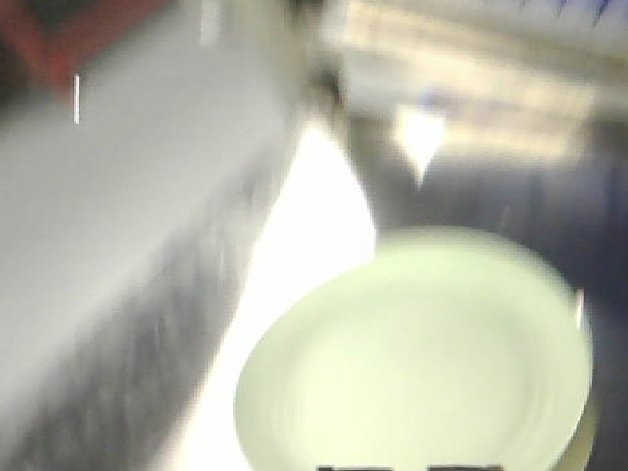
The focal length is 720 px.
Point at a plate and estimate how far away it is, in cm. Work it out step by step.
Location: (414, 375)
Endpoints: (234, 395), (592, 370)
Apparent span = √((592 − 234)² + (395 − 370)²) = 359 px
Physical span ≈ 21.9 cm
Distance = focal length × physical span ÷ apparent span = 720 × 21.9 ÷ 359 = 43.9 cm
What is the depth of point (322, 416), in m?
0.451
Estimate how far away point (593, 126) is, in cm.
60.4
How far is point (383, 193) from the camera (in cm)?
59.5
